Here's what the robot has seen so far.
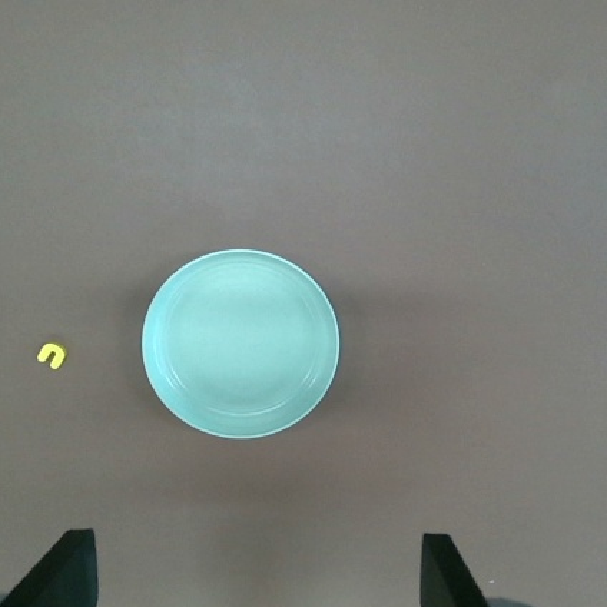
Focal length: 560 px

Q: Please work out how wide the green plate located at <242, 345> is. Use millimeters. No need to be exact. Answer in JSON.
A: {"estimate_mm": 199}
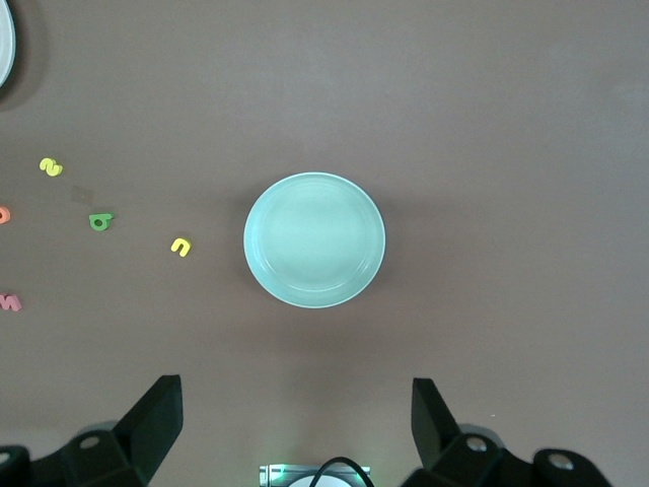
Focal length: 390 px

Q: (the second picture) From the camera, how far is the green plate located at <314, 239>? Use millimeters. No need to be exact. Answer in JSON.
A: {"estimate_mm": 572}
